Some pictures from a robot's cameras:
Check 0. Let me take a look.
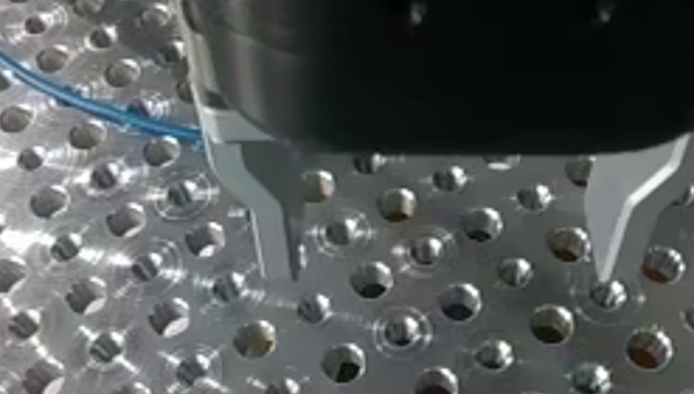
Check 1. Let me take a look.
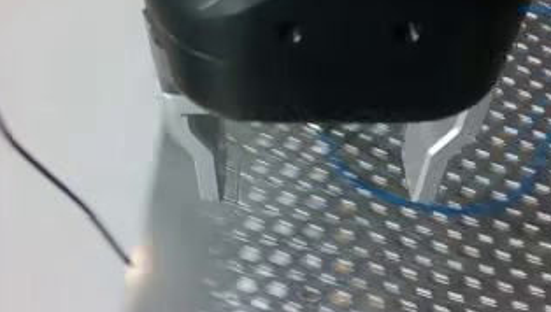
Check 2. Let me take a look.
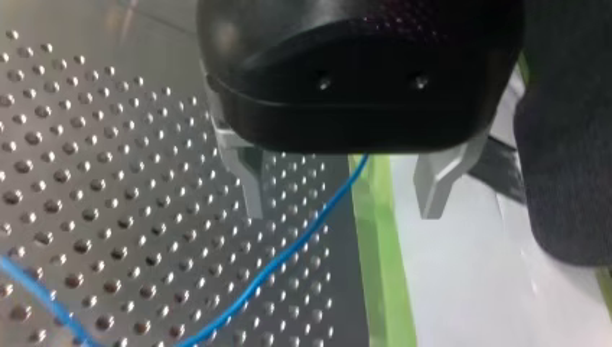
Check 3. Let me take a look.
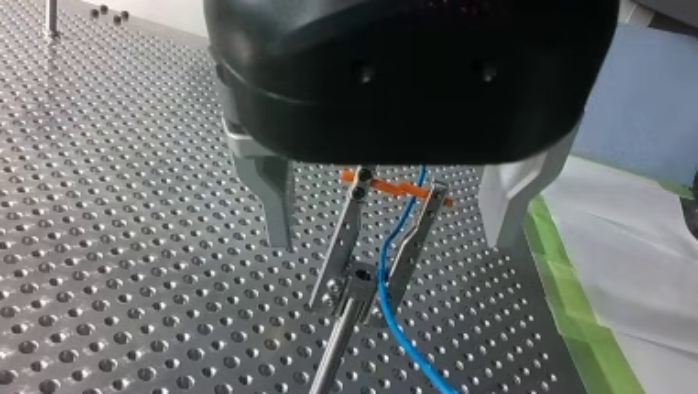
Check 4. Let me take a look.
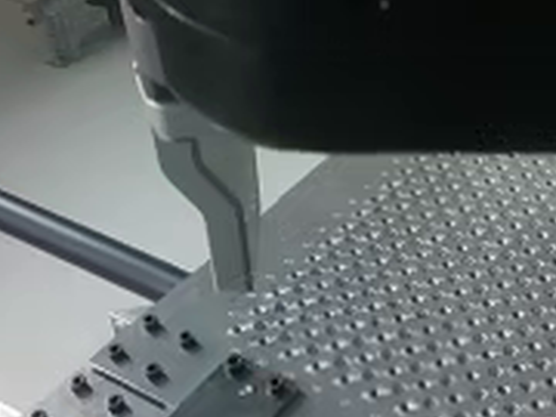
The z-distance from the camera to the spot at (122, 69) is 234.7 cm.
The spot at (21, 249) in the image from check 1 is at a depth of 34.7 cm.
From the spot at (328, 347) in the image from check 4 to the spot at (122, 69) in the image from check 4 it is 188.3 cm.
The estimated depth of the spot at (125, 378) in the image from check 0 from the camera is 18.3 cm.
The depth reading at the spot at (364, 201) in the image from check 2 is 40.1 cm.
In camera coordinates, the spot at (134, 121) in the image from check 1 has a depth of 38.0 cm.
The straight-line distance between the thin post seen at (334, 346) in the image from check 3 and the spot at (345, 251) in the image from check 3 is 4.7 cm.
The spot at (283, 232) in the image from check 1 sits 35.1 cm from the camera.
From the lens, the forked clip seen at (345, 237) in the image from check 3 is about 19.1 cm away.
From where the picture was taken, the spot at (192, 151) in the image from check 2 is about 32.1 cm away.
